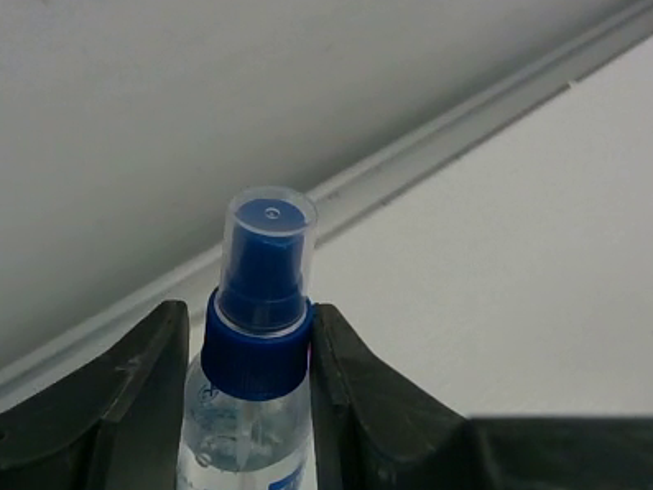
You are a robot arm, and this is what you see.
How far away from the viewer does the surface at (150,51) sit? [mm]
Estimated at 348 mm.

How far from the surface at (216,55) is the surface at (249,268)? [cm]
~28 cm

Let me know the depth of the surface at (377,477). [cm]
Around 6 cm.

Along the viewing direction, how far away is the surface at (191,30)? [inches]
Approximately 14 in.

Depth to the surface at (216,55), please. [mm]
Its depth is about 382 mm.

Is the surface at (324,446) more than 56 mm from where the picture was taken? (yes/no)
yes

